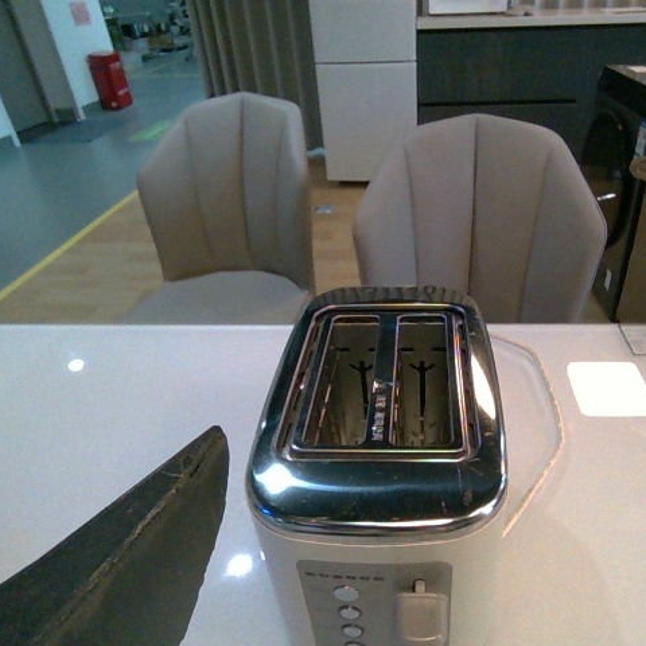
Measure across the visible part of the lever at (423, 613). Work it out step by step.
Actual size: about 3.0 cm
Edges: (396, 613), (448, 613)
Size in the image = 448 - 396 = 52 px
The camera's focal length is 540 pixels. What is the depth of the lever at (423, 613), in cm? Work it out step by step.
Depth = focal length * actual size / size in the image = 540 * 3.0 / 52 = 31.2 cm
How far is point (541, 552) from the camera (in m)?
0.46
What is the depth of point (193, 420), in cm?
61.5
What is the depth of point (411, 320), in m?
0.43
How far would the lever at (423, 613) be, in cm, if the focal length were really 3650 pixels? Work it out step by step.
Depth = focal length * actual size / size in the image = 3650 * 3.0 / 52 = 210.6 cm
